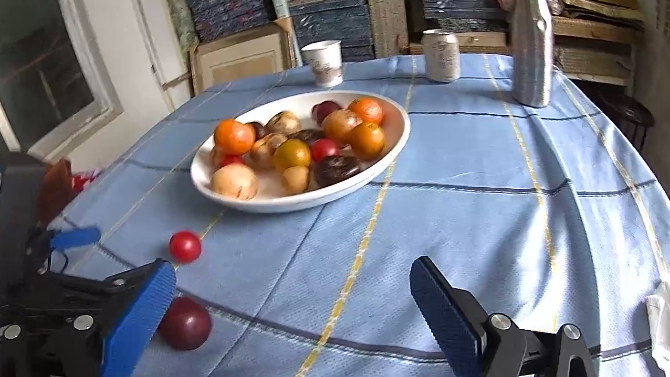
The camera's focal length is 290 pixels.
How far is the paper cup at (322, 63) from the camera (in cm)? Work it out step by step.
Actual size ≈ 6.4 cm
Endpoints: (309, 64), (342, 63)
Size in pixels = √((342 − 309)² + (64 − 63)²) = 33 px
Distance = focal length × actual size ÷ size in pixels = 290 × 6.4 ÷ 33 = 56.2 cm
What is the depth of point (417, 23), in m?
1.187
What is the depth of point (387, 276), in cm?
19.5
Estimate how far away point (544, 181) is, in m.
0.210
